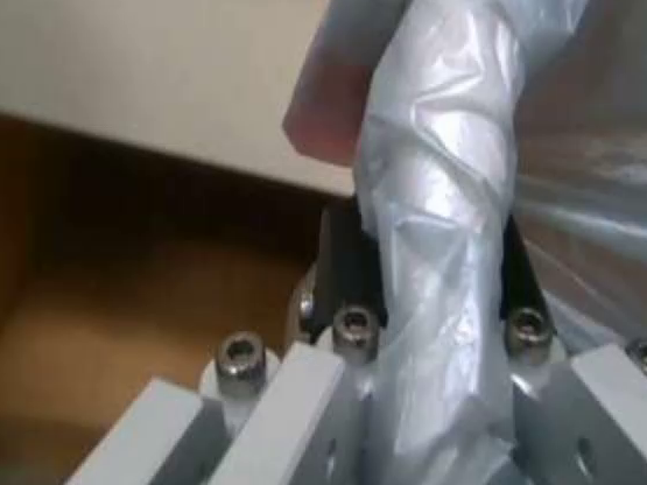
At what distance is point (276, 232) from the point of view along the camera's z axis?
69.7 centimetres

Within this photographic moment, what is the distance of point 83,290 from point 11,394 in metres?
0.105

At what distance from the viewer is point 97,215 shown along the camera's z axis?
64.3cm

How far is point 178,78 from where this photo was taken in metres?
0.314

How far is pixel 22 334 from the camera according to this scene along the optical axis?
0.527 m

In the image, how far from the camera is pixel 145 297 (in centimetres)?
58.6

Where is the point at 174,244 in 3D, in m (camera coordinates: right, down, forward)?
(-0.164, 0.000, 0.642)

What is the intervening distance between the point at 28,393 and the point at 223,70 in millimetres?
310

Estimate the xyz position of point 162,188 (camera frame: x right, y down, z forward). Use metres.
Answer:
(-0.192, -0.050, 0.696)

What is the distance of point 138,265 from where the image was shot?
610mm

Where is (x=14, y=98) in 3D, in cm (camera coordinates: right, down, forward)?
(-17.0, -6.0, 31.9)

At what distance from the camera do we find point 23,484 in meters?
0.508

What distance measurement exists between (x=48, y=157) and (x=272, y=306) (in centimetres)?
24.6

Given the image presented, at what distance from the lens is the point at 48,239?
60.3cm

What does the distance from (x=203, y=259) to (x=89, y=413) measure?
0.181 meters

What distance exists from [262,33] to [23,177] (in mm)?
312

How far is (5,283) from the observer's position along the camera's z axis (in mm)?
515

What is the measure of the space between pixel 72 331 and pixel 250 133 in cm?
30.0
